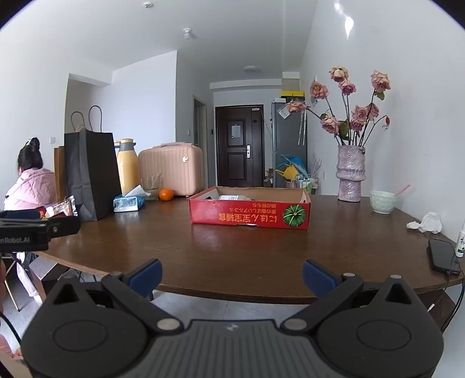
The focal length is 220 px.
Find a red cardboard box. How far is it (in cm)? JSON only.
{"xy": [276, 208], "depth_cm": 52.4}
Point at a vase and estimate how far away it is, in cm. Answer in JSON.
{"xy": [351, 156], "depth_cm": 76.0}
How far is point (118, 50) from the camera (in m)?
2.219
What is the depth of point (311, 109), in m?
2.590
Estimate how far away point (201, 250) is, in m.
0.427
